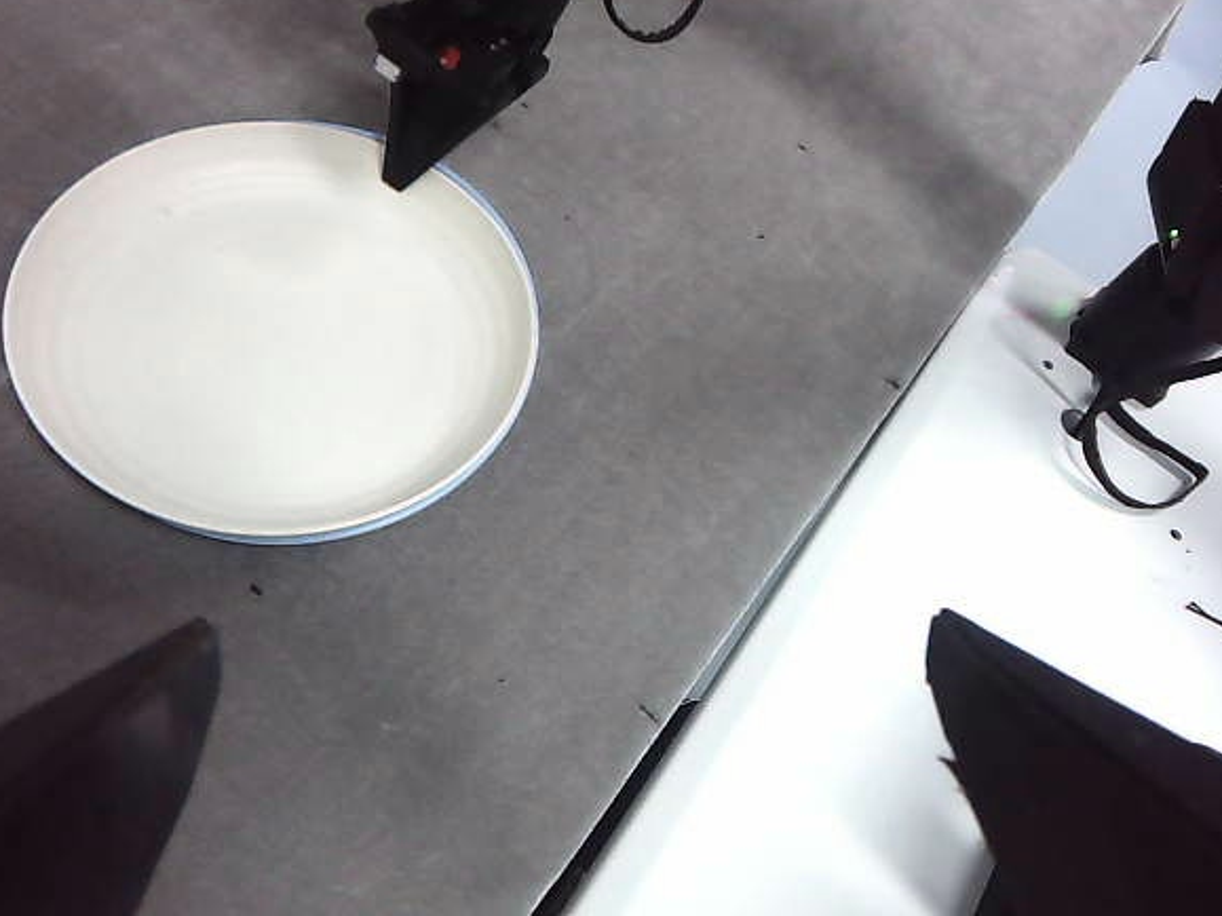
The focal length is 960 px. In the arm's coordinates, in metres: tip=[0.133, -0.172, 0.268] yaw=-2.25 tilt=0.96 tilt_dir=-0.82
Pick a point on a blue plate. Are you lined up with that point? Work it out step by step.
Blue plate: at (340, 530)
Going straight down, the gripper lands at: (448, 900)
Offset right in the picture: about -0.051 m
Offset up in the picture: about 0.124 m
Picture right, in the arm's axes = (cos(yaw), sin(yaw)) = (cos(-2.25), sin(-2.25)) = (-0.628, -0.778)
Picture up, in the arm's axes = (-sin(yaw), cos(yaw)) = (0.778, -0.628)
Move = offset right * picture right + offset up * picture up = -0.051 * (-0.628, -0.778) + 0.124 * (0.778, -0.628) = (0.129, -0.038) m
New position = tip + move = (0.133, -0.172) + (0.129, -0.038) = (0.262, -0.210) m
Length of the move = sqrt(0.129^2 + (-0.038)^2) = 0.134 m
Lined up (within 0.02 m)? 0.134 >= 0.02, so no
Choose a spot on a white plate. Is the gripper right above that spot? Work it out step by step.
White plate: at (266, 357)
Going straight down, the gripper lands at: (448, 900)
Offset right in the picture: about -0.091 m
Offset up in the picture: about 0.202 m
Picture right, in the arm's axes = (cos(yaw), sin(yaw)) = (cos(-2.25), sin(-2.25)) = (-0.628, -0.778)
Picture up, in the arm's axes = (-sin(yaw), cos(yaw)) = (0.778, -0.628)
Move = offset right * picture right + offset up * picture up = -0.091 * (-0.628, -0.778) + 0.202 * (0.778, -0.628) = (0.214, -0.056) m
New position = tip + move = (0.133, -0.172) + (0.214, -0.056) = (0.347, -0.228) m
Length of the move = sqrt(0.214^2 + (-0.056)^2) = 0.221 m
Lined up (within 0.02 m)? 0.221 >= 0.02, so no
